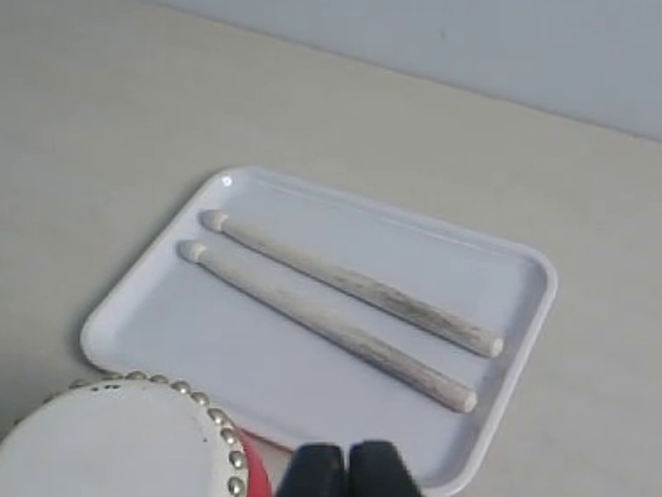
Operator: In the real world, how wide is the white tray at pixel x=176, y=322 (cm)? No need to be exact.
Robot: 26 centimetres.
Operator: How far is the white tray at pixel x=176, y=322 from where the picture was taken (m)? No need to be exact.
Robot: 0.57 metres.
